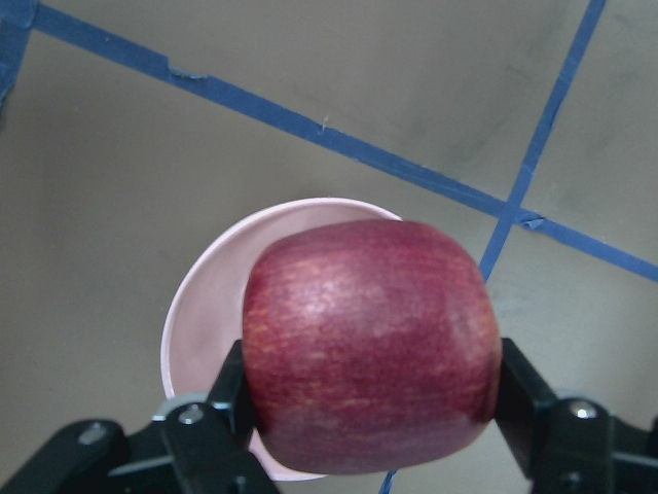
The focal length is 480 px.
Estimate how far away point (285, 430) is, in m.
0.13
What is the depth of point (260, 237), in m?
0.21
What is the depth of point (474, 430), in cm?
13.3
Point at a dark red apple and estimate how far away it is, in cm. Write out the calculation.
Pixel: (371, 344)
Edges: (246, 366), (495, 324)
Span in the image = sqrt((495 - 246)^2 + (366 - 324)^2) = 253 px
Real span: about 7.0 cm
Distance = focal length * real span / span in the image = 480 * 7.0 / 253 = 13.3 cm
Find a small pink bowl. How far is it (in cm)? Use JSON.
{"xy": [204, 318], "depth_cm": 20.8}
